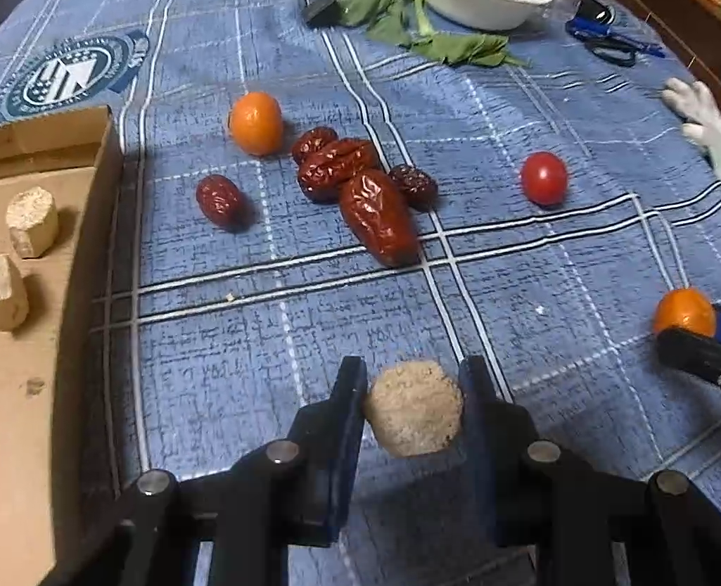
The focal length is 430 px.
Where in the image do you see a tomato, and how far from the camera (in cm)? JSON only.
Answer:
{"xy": [542, 179], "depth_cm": 22.0}

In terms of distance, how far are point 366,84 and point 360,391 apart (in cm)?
23.2

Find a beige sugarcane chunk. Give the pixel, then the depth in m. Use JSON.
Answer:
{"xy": [413, 417], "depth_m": 0.104}

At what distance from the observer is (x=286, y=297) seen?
0.19 meters

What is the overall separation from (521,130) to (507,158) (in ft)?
0.08

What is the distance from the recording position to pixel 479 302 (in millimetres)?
198

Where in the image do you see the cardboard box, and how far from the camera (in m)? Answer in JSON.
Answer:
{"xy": [100, 195], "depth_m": 0.177}

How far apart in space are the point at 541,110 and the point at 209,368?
0.930 ft

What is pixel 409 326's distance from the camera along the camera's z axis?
188 millimetres

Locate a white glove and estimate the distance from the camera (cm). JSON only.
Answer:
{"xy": [717, 131], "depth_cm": 27.5}

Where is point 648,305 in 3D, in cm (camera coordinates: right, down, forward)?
(16.2, 1.0, 20.6)

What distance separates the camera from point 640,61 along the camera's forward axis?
0.37m

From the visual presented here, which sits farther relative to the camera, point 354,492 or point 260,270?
point 260,270

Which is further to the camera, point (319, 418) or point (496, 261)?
point (496, 261)

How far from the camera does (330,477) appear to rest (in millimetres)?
78

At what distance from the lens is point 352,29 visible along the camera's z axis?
12.03 inches

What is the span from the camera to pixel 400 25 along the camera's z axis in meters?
0.30

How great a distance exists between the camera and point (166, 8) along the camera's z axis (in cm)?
31.2

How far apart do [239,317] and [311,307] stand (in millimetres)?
32

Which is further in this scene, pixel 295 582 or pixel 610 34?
pixel 610 34

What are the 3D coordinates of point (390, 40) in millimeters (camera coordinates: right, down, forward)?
(20, -197, 297)
